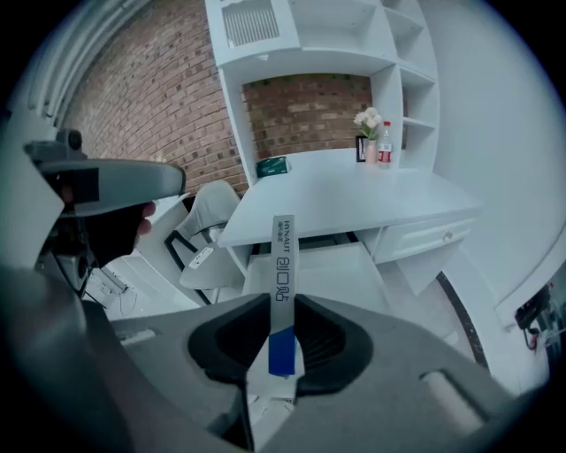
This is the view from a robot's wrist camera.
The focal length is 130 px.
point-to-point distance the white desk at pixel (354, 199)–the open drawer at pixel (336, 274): 23.4 cm
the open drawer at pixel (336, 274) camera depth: 38.6 cm
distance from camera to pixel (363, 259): 33.2 cm
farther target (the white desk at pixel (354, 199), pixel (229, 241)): the white desk at pixel (354, 199)
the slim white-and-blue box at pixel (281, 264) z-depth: 10.8 cm
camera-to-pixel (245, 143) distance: 52.9 cm
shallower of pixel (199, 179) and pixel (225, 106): pixel (225, 106)
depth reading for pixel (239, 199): 73.5 cm
